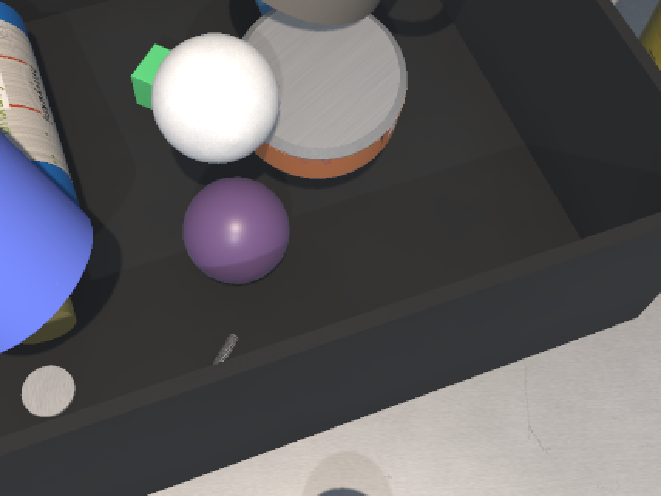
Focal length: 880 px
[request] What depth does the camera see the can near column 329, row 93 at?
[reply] about 41.7cm
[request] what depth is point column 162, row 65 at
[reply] about 37.2cm
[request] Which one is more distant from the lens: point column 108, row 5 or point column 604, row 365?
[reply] point column 108, row 5
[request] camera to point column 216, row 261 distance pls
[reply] about 41.2cm
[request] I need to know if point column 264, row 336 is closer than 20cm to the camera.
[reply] no
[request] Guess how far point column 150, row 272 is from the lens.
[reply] about 44.8cm
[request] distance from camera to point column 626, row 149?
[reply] about 40.8cm
